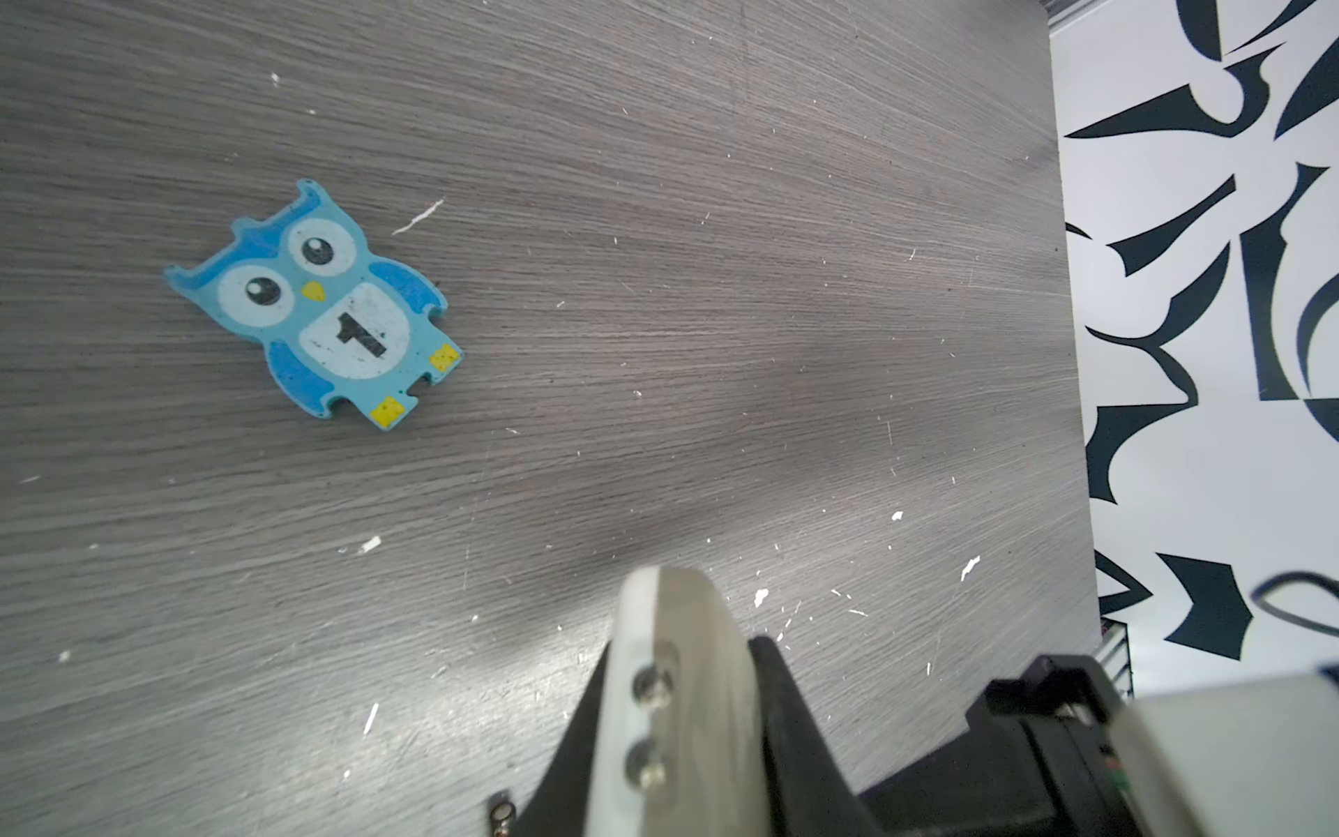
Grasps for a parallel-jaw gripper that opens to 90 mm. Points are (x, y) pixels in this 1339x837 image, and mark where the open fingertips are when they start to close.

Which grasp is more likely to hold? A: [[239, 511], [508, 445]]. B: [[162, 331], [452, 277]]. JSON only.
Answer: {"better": "B", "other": "misses"}

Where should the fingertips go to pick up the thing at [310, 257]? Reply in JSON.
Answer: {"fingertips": [[239, 407], [431, 254]]}

